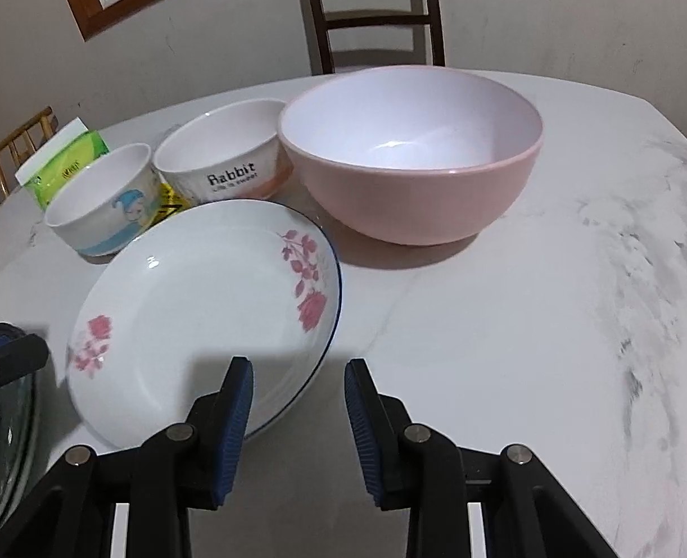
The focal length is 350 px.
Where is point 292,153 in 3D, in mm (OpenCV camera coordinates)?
(-23, -60, 155)

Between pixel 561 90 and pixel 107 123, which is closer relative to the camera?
pixel 561 90

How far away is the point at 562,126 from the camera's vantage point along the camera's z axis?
0.987ft

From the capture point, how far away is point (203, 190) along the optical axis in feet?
0.702

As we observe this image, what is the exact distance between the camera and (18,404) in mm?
135

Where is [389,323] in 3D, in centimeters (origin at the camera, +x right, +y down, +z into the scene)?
(2.5, 2.3, 18.2)

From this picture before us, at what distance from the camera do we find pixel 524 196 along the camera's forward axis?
0.234 meters

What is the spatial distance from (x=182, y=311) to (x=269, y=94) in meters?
0.388

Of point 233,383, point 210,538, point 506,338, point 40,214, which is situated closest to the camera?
point 233,383

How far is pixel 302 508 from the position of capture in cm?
12.5

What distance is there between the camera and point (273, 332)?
18.2 centimetres

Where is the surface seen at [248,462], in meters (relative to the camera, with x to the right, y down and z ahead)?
(-0.042, 0.087, 0.141)

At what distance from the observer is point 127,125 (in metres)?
0.515

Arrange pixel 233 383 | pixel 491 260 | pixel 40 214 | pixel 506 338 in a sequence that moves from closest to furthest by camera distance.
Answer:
pixel 233 383, pixel 506 338, pixel 491 260, pixel 40 214

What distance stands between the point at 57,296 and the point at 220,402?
0.270 meters

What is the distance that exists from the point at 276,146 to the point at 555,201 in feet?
0.697

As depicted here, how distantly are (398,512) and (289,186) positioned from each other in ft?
0.796

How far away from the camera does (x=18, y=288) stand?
0.833ft

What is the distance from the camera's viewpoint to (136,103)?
3.300ft

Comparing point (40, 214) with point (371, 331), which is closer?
point (371, 331)

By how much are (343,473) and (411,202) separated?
0.393 ft

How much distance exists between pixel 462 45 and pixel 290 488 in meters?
1.153

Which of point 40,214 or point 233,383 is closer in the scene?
point 233,383
